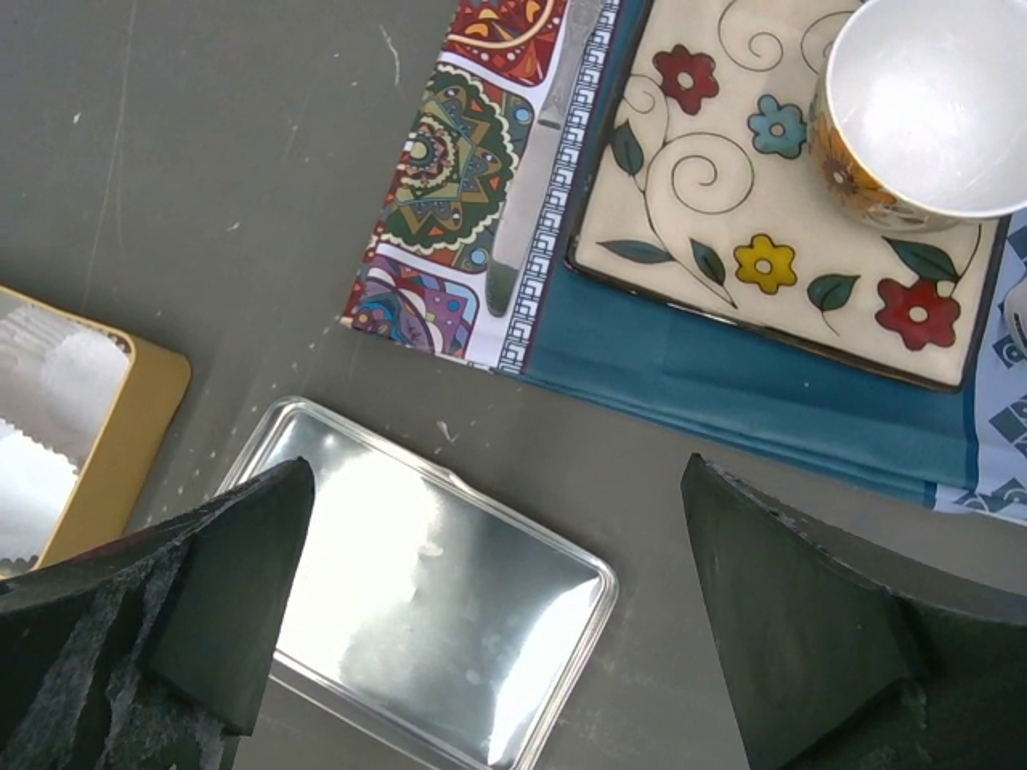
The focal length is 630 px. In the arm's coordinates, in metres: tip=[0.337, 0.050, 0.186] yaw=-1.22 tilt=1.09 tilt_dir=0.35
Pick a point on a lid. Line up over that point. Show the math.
Lid: at (426, 628)
Spot straight below the gripper: (495, 504)
Offset right in the image ≈ -0.033 m
Offset up in the image ≈ -0.059 m
Image right, in the arm's axes = (cos(yaw), sin(yaw)) = (cos(-1.22), sin(-1.22)) = (0.344, -0.939)
Image up, in the arm's axes = (-sin(yaw), cos(yaw)) = (0.939, 0.344)
Move = offset right × image right + offset up × image up = -0.033 × (0.344, -0.939) + (-0.059) × (0.939, 0.344) = (-0.067, 0.011) m
New position = tip + move = (0.337, 0.050) + (-0.067, 0.011) = (0.270, 0.061) m
Length of the move = √((-0.067)² + 0.011²) = 0.068 m
Lined up to begin with (within 0.02 m)? 0.068 ≥ 0.02, so no
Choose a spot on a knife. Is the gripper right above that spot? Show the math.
Knife: at (530, 193)
Spot straight below the gripper: (495, 504)
Offset right in the image ≈ 0.016 m
Offset up in the image ≈ 0.165 m
Image right, in the arm's axes = (cos(yaw), sin(yaw)) = (cos(-1.22), sin(-1.22)) = (0.344, -0.939)
Image up, in the arm's axes = (-sin(yaw), cos(yaw)) = (0.939, 0.344)
Move = offset right × image right + offset up × image up = 0.016 × (0.344, -0.939) + 0.165 × (0.939, 0.344) = (0.160, 0.042) m
New position = tip + move = (0.337, 0.050) + (0.160, 0.042) = (0.497, 0.092) m
Length of the move = √(0.160² + 0.042²) = 0.165 m
Lined up (within 0.02 m)? 0.165 ≥ 0.02, so no
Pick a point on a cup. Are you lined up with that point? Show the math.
Cup: at (931, 105)
Spot straight below the gripper: (495, 504)
Offset right in the image ≈ 0.224 m
Offset up in the image ≈ 0.205 m
Image right, in the arm's axes = (cos(yaw), sin(yaw)) = (cos(-1.22), sin(-1.22)) = (0.344, -0.939)
Image up, in the arm's axes = (-sin(yaw), cos(yaw)) = (0.939, 0.344)
Move = offset right × image right + offset up × image up = 0.224 × (0.344, -0.939) + 0.205 × (0.939, 0.344) = (0.270, -0.140) m
New position = tip + move = (0.337, 0.050) + (0.270, -0.140) = (0.607, -0.090) m
Length of the move = √(0.270² + (-0.140)²) = 0.304 m
Lined up (within 0.02 m)? 0.304 ≥ 0.02, so no
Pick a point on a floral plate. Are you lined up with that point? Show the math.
Floral plate: at (755, 225)
Spot straight below the gripper: (495, 504)
Offset right in the image ≈ 0.134 m
Offset up in the image ≈ 0.146 m
Image right, in the arm's axes = (cos(yaw), sin(yaw)) = (cos(-1.22), sin(-1.22)) = (0.344, -0.939)
Image up, in the arm's axes = (-sin(yaw), cos(yaw)) = (0.939, 0.344)
Move = offset right × image right + offset up × image up = 0.134 × (0.344, -0.939) + 0.146 × (0.939, 0.344) = (0.183, -0.076) m
New position = tip + move = (0.337, 0.050) + (0.183, -0.076) = (0.520, -0.026) m
Length of the move = √(0.183² + (-0.076)²) = 0.198 m
Lined up (within 0.02 m)? 0.198 ≥ 0.02, so no
